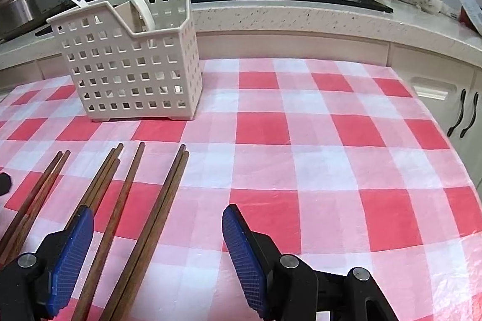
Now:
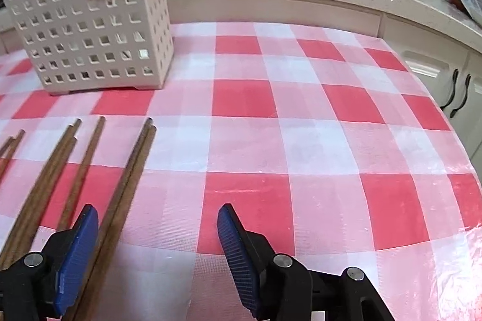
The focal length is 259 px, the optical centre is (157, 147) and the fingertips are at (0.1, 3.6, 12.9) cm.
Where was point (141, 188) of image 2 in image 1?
[177, 201]
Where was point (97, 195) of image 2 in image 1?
[139, 206]
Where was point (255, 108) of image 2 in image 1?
[271, 137]
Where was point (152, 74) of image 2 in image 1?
[185, 107]
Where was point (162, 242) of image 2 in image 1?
[194, 244]
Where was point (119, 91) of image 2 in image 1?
[155, 120]
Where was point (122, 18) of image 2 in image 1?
[161, 58]
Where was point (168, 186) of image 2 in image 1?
[198, 199]
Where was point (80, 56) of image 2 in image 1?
[122, 88]
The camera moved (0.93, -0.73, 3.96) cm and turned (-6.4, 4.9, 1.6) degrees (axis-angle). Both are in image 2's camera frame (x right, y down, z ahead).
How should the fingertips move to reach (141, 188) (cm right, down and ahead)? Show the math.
In image 1: (177, 201)
Lens distortion: small
Without the rotation = (177, 201) rotated by (6.4, -4.9, -1.6) degrees = (156, 171)
Disparity in y = 171 - 188 = -17 px
Pixels from centre = 171 - 147 = 24 px
Depth = (focal length · move down - pixels from centre · move ahead) / disparity = (259 · (-0.73) - 24 · 3.96) / (-17) = (-189.07 - 95.04) / (-17) = -284.11 / (-17) = 16.7 cm
Right of the camera = (x - centre x) · depth / focal length = (141 - 157) · 16.7 / 259 = -1.0 cm
Down from the camera = (y - centre y) · depth / focal length = (188 - 147) · 16.7 / 259 = 2.6 cm
Offset = (right, down, depth) - fingertips = (-1.0, 2.6, 16.7) - (0.1, 3.6, 12.9) = (-1.1, -1.0, 3.8) cm
Would closing now pinch that exact spot? no
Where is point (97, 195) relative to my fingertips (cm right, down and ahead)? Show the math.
In image 1: (139, 206)
Lens distortion: too large to triangulate
Depth ≈ 17.3 cm
Right of the camera = (x - centre x) · depth / focal length = (97 - 157) · 17.3 / 259 = -4.0 cm
Down from the camera = (y - centre y) · depth / focal length = (195 - 147) · 17.3 / 259 = 3.2 cm
Offset = (right, down, depth) - fingertips = (-4.0, 3.2, 17.3) - (0.1, 3.6, 12.9) = (-4.1, -0.4, 4.4) cm
Would closing now pinch that exact spot? no
